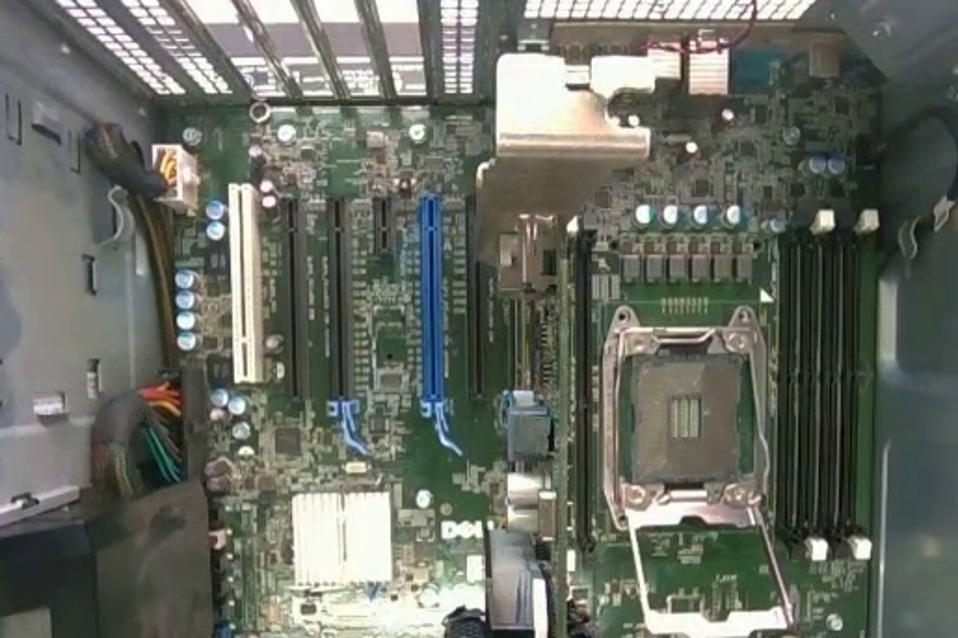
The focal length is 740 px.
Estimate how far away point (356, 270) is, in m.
0.330
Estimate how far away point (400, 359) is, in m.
0.333
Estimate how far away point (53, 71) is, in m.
0.245
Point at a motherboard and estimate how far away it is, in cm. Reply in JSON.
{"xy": [397, 387], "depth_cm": 33.3}
